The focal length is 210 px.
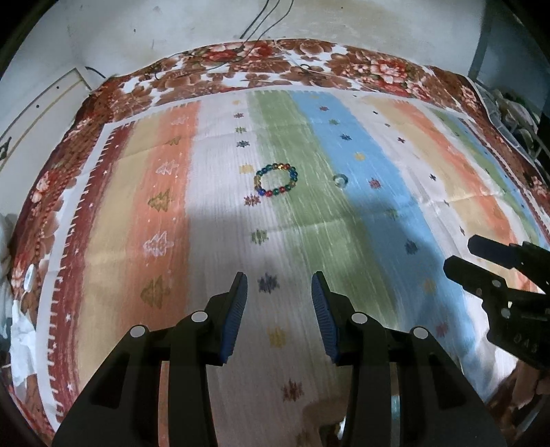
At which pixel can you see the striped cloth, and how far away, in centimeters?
(165, 213), 26.2 centimeters

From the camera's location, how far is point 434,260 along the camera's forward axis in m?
0.230

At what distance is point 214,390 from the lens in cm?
14.8

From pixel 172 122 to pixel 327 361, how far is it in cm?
51.4

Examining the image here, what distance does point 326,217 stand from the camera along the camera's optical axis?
10.44 inches

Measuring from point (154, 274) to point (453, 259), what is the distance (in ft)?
0.976

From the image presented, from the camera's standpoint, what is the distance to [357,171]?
0.313 m

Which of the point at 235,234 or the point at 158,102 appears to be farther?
the point at 158,102

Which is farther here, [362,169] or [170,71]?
[170,71]

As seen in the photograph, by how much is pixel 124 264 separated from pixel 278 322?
20.7 centimetres

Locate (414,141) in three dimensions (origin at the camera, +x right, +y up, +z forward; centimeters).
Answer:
(30.8, 19.4, 38.1)

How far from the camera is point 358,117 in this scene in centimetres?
41.2

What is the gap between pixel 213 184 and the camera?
0.291 metres

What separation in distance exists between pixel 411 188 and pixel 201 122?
423mm

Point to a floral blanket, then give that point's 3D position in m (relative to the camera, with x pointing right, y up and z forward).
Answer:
(241, 72), at (-0.120, 0.491, 0.536)

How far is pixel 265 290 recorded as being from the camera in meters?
0.213

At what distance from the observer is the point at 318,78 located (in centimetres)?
54.2

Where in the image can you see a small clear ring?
(340, 180)

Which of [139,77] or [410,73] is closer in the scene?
[139,77]

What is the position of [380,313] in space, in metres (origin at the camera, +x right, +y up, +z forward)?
(0.111, -0.095, 0.197)
